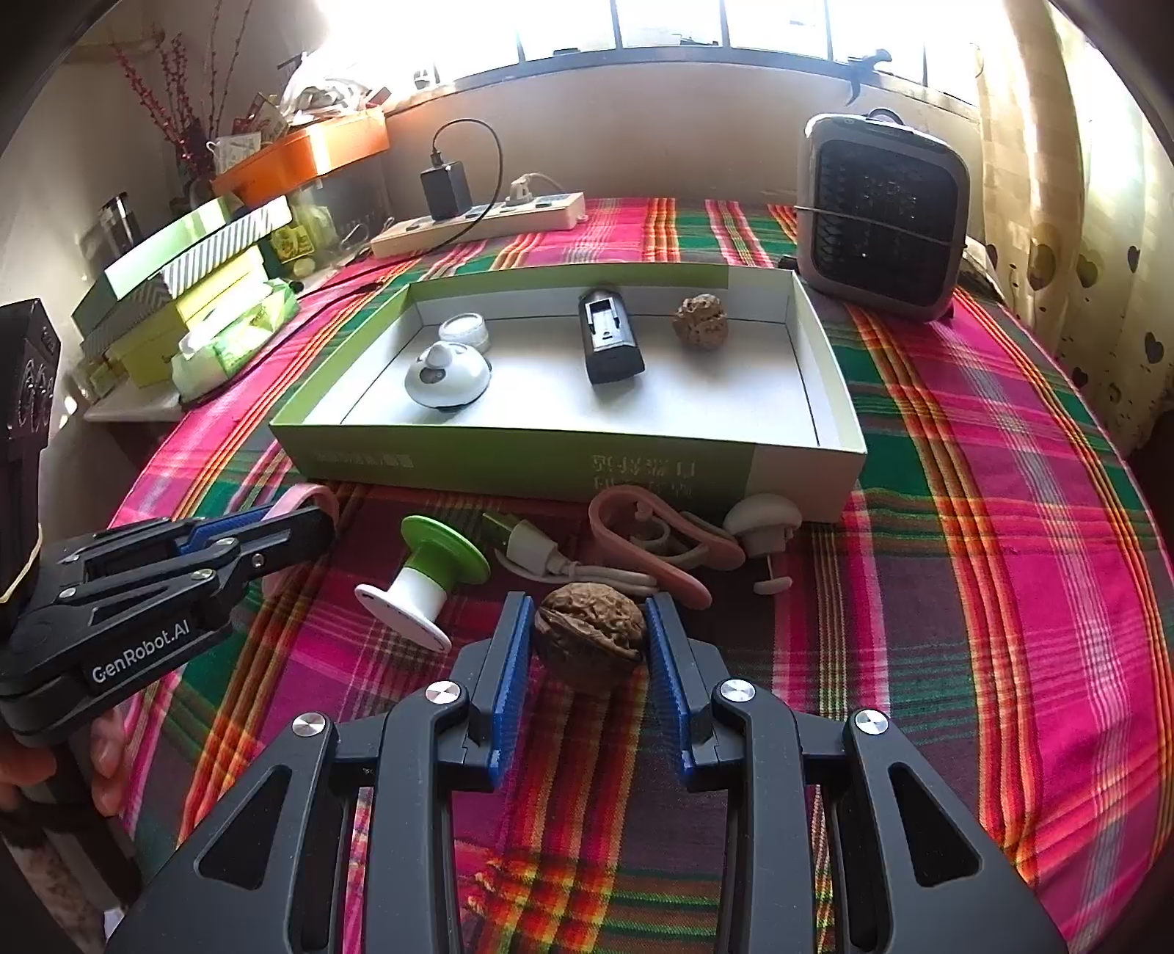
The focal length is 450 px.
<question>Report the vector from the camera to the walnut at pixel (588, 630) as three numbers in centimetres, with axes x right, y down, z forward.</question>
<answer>[0.1, 3.4, 10.7]</answer>
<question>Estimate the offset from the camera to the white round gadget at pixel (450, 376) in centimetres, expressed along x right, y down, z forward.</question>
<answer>[-6.4, -5.6, 20.5]</answer>
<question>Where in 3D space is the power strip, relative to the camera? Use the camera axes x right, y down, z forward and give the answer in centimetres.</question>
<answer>[-3.1, -27.9, 39.2]</answer>
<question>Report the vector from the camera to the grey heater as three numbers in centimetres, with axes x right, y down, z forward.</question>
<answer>[18.1, -17.2, 18.7]</answer>
